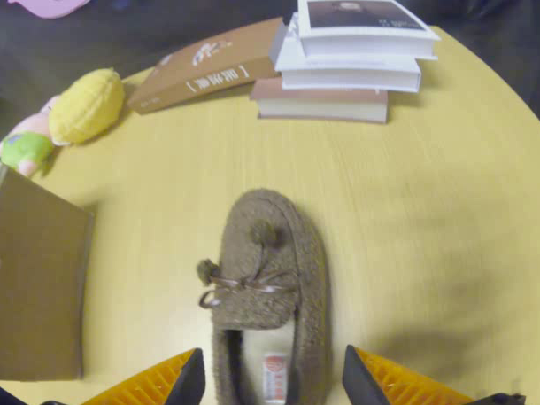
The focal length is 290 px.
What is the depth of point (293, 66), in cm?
27.9
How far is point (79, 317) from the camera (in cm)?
31.9
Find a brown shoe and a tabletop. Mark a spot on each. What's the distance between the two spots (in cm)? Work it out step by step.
Brown shoe: at (273, 303), depth ≈ 18.5 cm
Tabletop: at (455, 206), depth ≈ 24.3 cm
Difference across the image ≈ 19.7 cm
Depth difference = 24.3 - 18.5 = 5.8 cm
Total distance = √(difference across the image² + depth difference²) = √(19.7² + 5.8²) = 20.5 cm
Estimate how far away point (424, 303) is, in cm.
22.3
